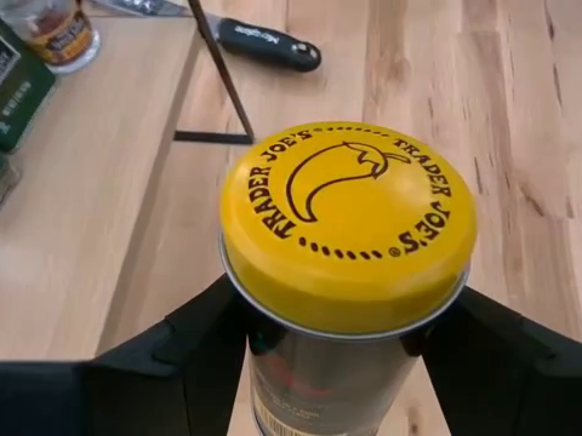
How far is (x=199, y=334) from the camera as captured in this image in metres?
0.068

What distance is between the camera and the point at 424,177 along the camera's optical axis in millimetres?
73

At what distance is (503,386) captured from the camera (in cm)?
6.4

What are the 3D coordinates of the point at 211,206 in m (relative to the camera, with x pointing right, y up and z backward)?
(-0.075, 0.011, -0.371)

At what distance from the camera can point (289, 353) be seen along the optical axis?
0.075 metres

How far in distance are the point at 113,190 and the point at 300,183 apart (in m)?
0.173

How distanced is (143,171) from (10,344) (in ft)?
0.347

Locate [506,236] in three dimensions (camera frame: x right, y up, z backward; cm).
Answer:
(17.9, -1.6, -32.2)

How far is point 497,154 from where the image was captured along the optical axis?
35.2 centimetres

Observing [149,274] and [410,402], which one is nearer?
[410,402]

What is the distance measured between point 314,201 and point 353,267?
0.014 metres

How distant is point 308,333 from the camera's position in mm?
66

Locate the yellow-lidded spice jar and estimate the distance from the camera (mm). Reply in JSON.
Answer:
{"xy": [348, 230], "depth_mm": 64}

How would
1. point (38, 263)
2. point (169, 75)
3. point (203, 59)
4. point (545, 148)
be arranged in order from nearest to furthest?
point (38, 263) → point (169, 75) → point (545, 148) → point (203, 59)

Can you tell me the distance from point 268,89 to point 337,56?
3.24 inches

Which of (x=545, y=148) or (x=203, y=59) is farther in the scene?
(x=203, y=59)

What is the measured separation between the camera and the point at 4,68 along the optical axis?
0.215 meters

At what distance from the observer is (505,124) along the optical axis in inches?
14.29
